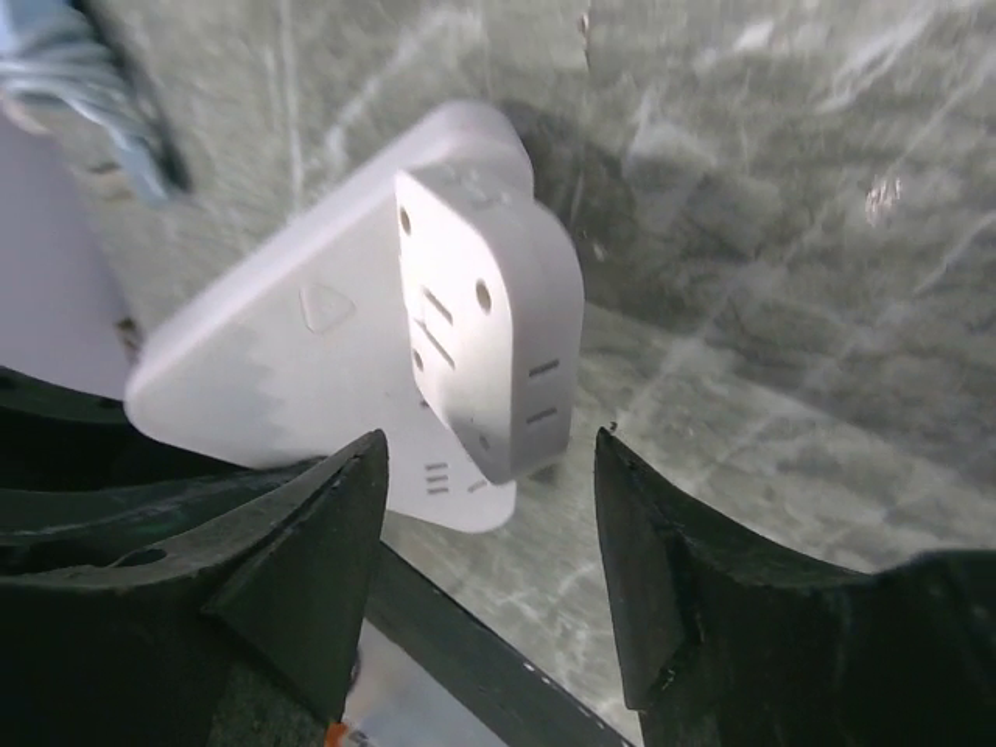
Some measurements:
The white triangular socket block at (282,364), relative to the gripper: left side or right side?
=> left
Tell the distance of the fingers tips to the white adapter at (492,284). I need it in inches.
=> 2.1
How far forward of the tool tip is the white triangular socket block at (282,364), along the tool axis? I need it in inches.
=> 1.1
